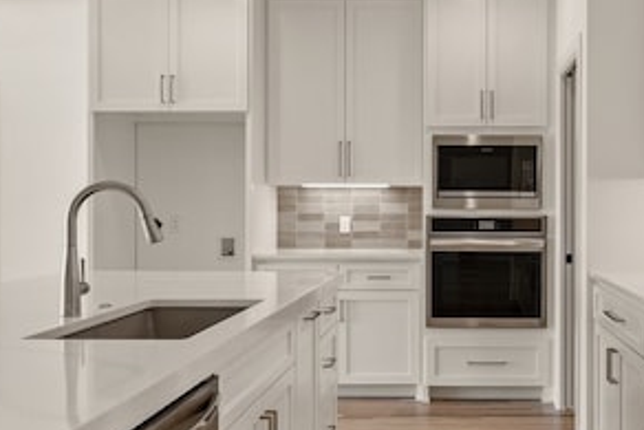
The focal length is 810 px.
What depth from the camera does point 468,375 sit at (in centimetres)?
480

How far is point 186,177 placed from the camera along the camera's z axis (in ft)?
18.2

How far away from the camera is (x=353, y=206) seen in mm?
5442

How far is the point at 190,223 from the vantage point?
557 cm

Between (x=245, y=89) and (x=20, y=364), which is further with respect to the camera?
(x=245, y=89)

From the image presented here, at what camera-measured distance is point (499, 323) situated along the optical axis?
186 inches

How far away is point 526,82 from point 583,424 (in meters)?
2.07

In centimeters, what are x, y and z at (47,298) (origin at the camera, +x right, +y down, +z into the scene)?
(-77, 24, 237)

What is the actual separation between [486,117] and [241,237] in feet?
6.12

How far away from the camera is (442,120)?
482 centimetres

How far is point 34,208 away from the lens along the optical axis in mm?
5818

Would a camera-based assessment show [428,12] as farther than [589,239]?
Yes

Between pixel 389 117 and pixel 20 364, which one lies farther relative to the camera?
pixel 389 117

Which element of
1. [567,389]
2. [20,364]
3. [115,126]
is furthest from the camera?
[115,126]

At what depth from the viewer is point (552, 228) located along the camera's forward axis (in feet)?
15.3

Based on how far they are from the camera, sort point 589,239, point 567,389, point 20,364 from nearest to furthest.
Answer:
point 20,364 → point 589,239 → point 567,389

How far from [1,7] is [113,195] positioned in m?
1.66

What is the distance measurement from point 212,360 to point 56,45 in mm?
4779

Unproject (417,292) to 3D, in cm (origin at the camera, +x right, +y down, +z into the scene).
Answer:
(59, 47, 489)

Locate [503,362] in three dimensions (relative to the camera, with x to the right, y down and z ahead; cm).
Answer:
(110, 89, 477)

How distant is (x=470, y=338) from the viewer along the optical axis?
479cm

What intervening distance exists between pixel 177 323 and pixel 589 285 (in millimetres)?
1981

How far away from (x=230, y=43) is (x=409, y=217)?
5.31 ft
